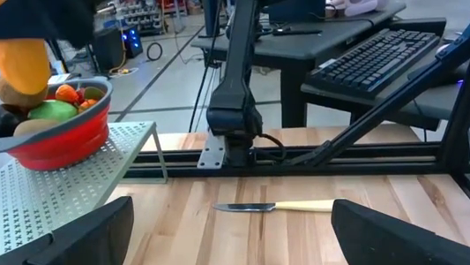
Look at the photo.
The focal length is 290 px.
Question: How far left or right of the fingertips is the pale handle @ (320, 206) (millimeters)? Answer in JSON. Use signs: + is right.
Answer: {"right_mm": 168}

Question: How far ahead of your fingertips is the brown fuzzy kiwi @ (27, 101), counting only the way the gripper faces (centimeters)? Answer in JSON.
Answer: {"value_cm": 30.7}

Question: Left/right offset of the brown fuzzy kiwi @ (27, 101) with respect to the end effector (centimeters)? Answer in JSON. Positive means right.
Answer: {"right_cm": -26.6}

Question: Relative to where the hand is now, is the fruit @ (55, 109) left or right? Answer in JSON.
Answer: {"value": "left"}

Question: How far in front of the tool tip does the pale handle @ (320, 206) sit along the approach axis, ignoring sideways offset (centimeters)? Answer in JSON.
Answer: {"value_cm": 30.6}

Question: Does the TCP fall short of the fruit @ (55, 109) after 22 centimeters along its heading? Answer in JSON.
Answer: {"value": true}

